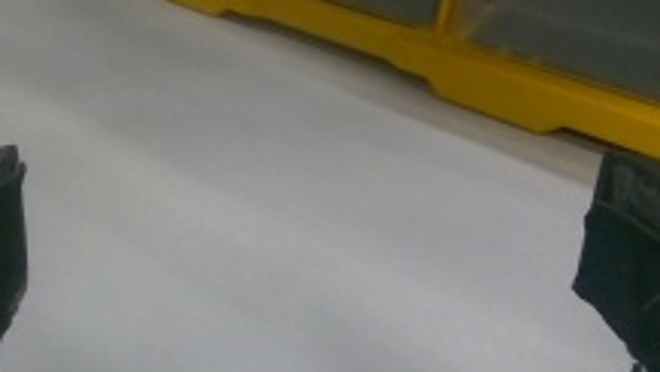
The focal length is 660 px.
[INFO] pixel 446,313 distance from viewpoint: 8.6 inches
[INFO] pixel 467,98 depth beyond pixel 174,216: 3.3 inches
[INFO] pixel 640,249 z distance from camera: 3.4 inches
